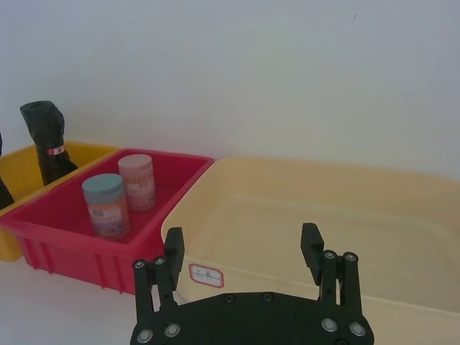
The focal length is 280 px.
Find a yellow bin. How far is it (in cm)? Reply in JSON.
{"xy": [19, 170], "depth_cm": 50.2}
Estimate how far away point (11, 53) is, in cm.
51.6
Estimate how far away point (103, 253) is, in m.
0.27
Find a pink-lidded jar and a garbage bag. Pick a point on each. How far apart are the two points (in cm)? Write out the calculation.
Pink-lidded jar: pixel (134, 167), depth ≈ 41.3 cm
Garbage bag: pixel (44, 118), depth ≈ 42.0 cm
Gap across the image ≈ 15.8 cm
Depth gap = 42.0 − 41.3 = 0.7 cm
Straight-line distance = √(gap across the image² + depth gap²) = √(15.8² + 0.7²) = 15.8 cm
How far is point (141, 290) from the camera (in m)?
0.14
